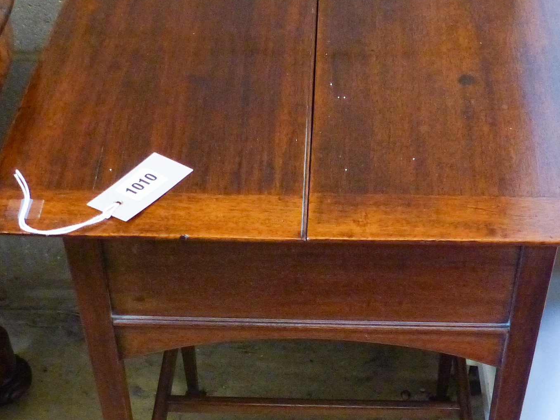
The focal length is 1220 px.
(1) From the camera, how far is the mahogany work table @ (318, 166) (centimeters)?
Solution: Depth: 87.9cm.
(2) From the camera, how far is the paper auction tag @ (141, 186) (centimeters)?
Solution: Depth: 86.0cm.
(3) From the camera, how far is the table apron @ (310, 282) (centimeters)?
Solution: Depth: 90.4cm.
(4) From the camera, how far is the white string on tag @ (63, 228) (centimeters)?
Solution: Depth: 83.4cm.
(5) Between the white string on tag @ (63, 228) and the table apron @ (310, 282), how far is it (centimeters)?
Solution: Approximately 18.6cm.
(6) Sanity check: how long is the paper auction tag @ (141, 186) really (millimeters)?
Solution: 67mm, roughly.
